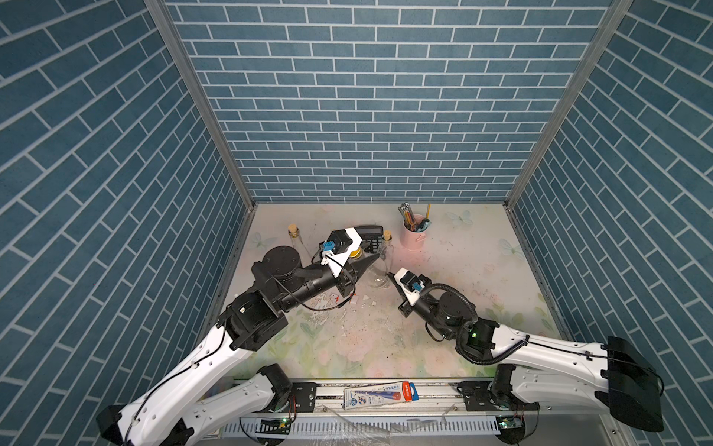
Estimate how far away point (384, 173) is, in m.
1.142
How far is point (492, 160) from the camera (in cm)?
109.9
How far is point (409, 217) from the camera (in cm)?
99.7
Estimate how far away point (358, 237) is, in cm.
46.5
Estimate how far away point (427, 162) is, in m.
1.103
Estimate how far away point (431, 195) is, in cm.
125.2
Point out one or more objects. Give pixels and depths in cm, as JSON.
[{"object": "pens in bucket", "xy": [404, 209], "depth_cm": 97.0}]
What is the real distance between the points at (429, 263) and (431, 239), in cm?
11.8
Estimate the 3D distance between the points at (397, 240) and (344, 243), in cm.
69.2
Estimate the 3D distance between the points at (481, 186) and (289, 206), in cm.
86.5
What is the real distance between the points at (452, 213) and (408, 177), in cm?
25.4
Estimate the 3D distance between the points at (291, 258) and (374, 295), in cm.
58.3
